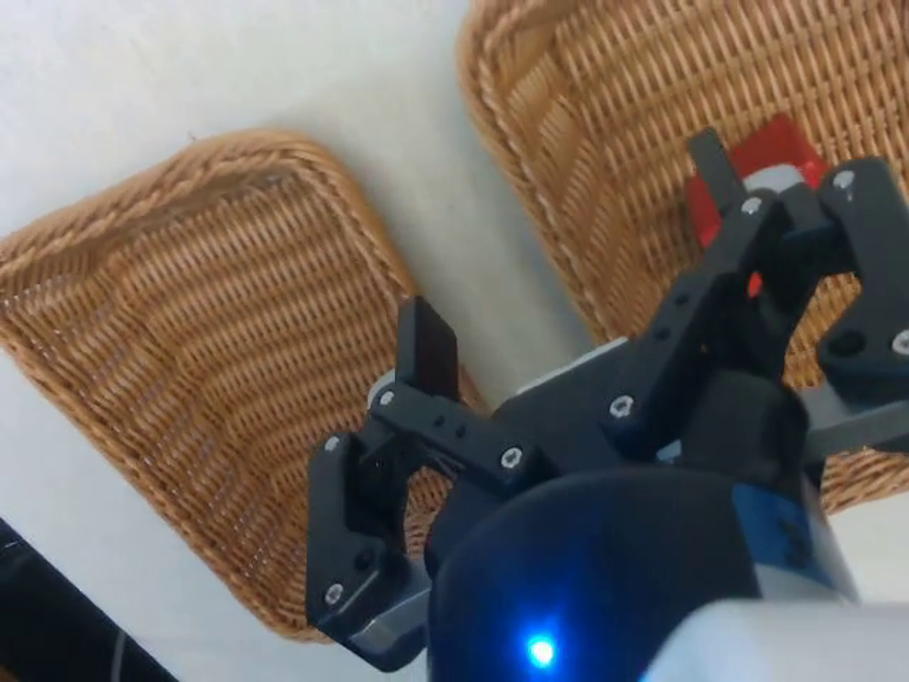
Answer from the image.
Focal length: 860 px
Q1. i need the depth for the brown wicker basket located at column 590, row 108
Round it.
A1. 37 centimeters

